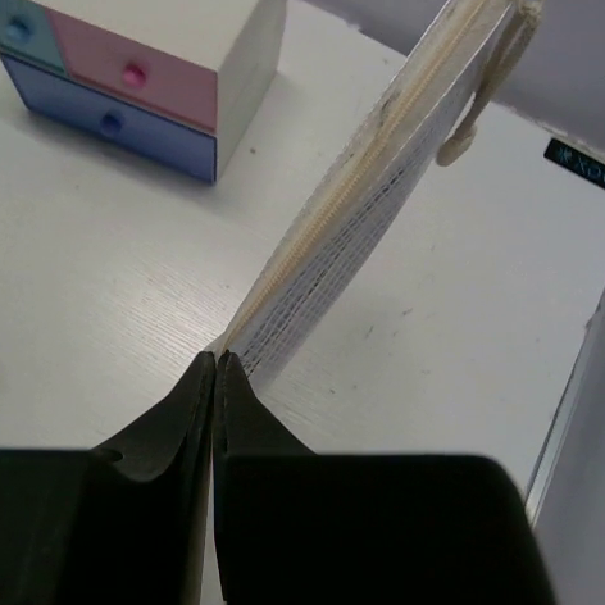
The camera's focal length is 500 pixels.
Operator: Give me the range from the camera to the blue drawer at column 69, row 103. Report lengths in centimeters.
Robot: ~49.8 cm.
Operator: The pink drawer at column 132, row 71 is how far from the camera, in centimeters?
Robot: ~41.5 cm.
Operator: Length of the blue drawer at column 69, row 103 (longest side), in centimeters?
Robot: ~22.4 cm.
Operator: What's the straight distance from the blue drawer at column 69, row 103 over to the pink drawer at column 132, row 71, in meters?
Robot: ~0.116 m.
